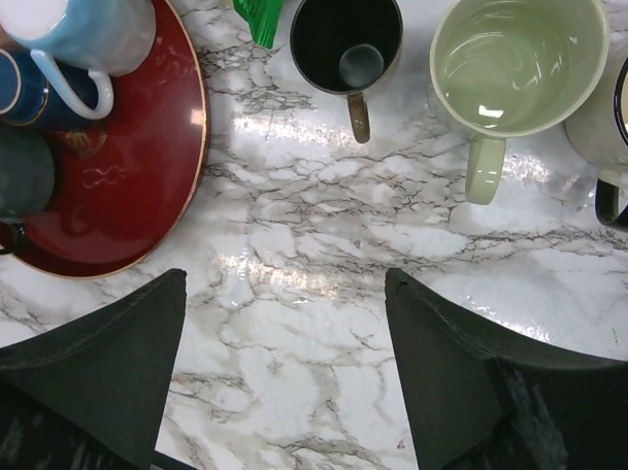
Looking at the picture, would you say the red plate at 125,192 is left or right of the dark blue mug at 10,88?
right
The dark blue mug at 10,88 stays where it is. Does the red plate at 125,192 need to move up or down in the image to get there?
up
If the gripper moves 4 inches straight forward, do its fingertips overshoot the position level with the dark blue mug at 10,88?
no
